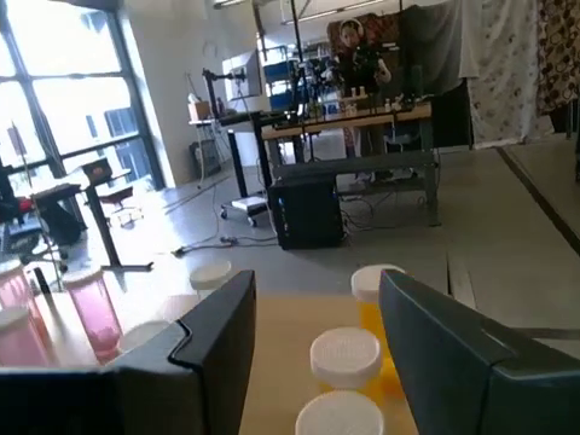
Lateral alignment with the white cap seen at column 344, row 352: which direction should the gripper move?
=> right
Judging by the photo, are the gripper fingertips left of the pink bottle seen at column 83, row 283 or right of it?
=> right
Toward the pink bottle seen at column 83, row 283, does the white cap seen at column 344, row 352 need to move up or down in the image?
=> up
Camera-relative depth: does the white cap seen at column 344, row 352 move closer or farther to get to the pink bottle seen at column 83, row 283?
=> farther
